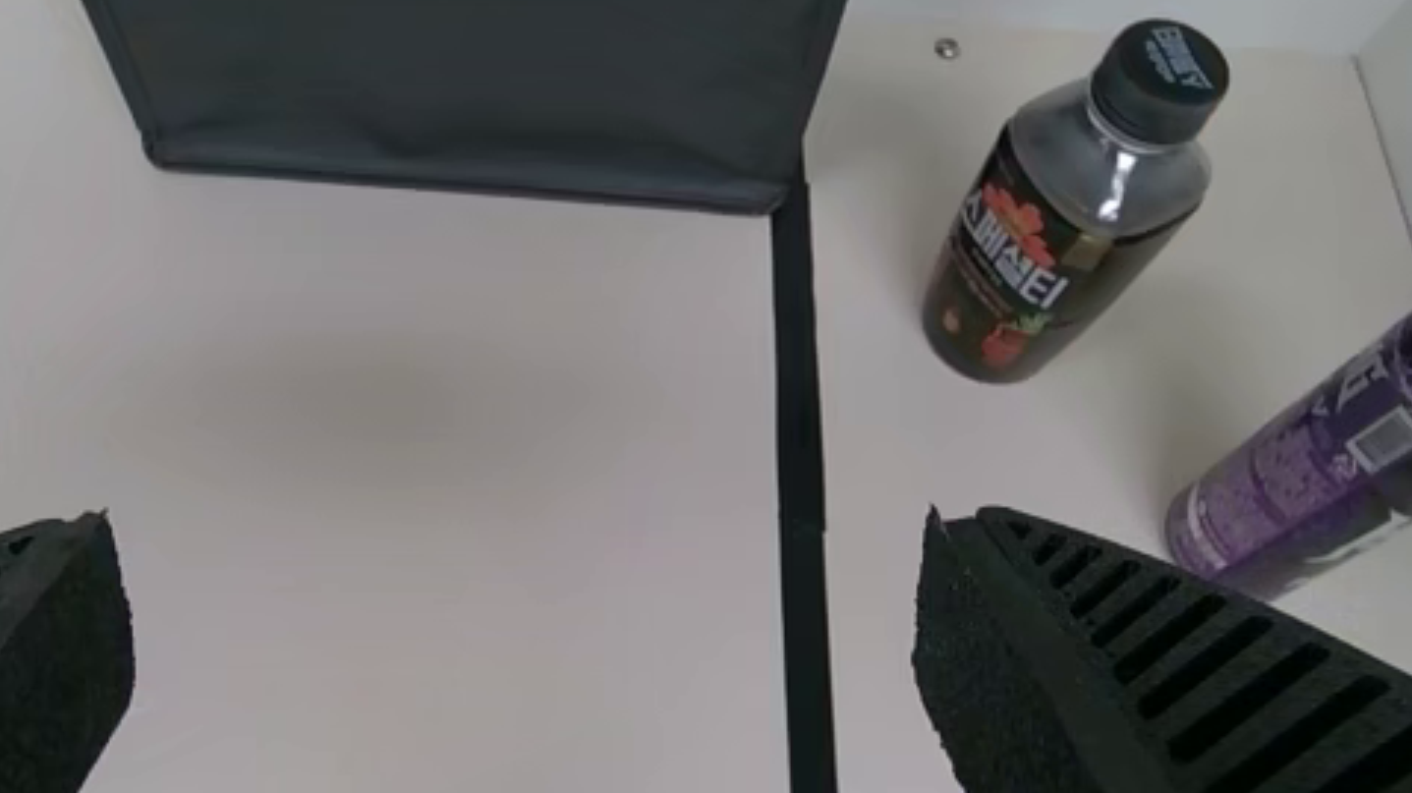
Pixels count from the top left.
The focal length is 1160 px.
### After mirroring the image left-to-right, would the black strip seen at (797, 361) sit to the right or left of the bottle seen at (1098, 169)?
right

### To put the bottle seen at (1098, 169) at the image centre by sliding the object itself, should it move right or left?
left

